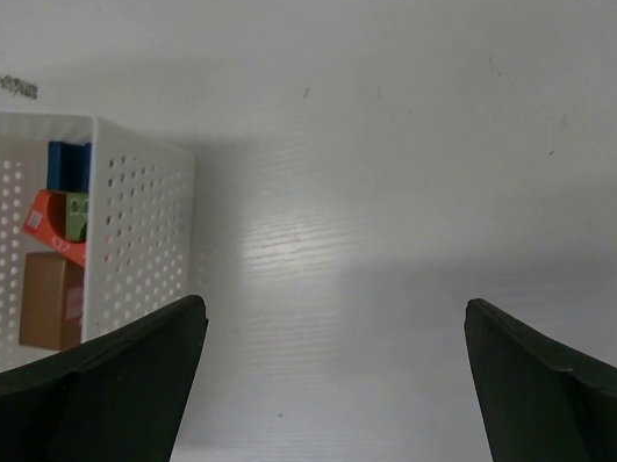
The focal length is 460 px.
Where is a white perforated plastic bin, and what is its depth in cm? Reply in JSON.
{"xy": [140, 174], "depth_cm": 23.8}
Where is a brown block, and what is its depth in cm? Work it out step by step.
Position in the image: (52, 281)
Edge pixels: (49, 348), (55, 253)
Apparent size = √((55 − 49)² + (348 − 253)²) = 95 px
Physical size ≈ 6.0 cm
Distance = focal length × physical size / apparent size = 460 × 6.0 / 95 = 29.1 cm
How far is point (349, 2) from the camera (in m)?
0.288
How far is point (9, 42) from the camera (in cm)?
31.6
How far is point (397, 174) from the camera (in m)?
0.287
